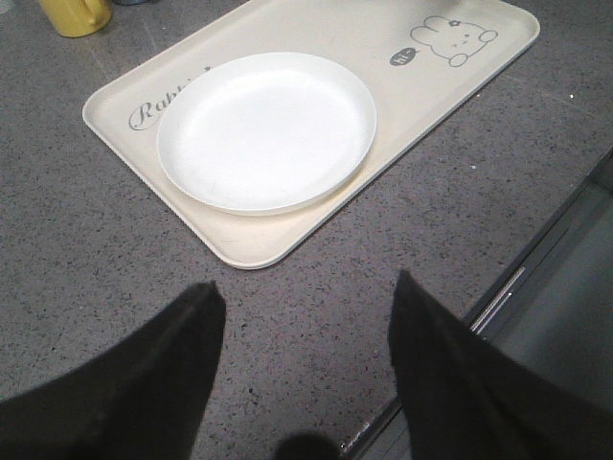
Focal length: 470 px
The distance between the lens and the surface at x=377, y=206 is 0.36 m.
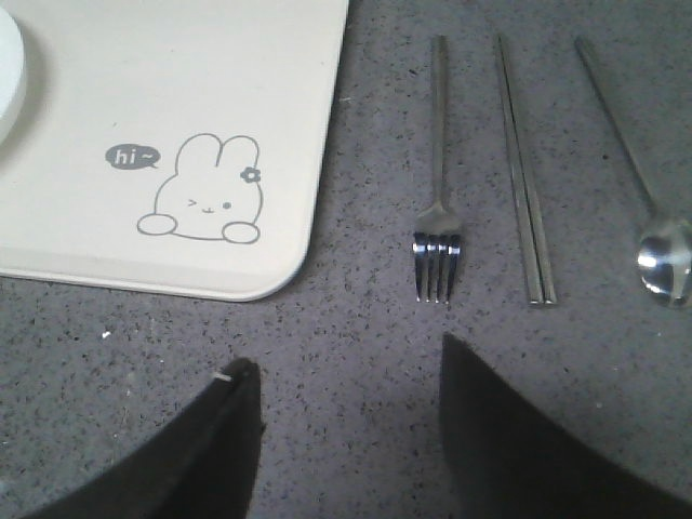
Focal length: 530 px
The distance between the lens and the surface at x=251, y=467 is 0.11 m.
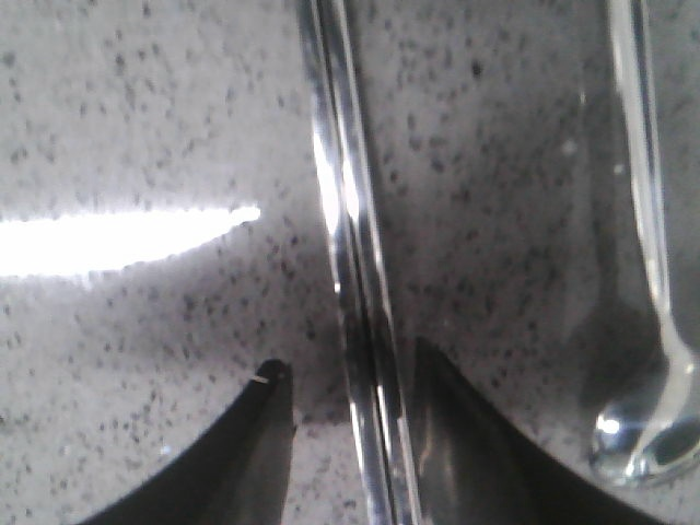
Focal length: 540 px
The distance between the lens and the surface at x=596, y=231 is 0.13 m.
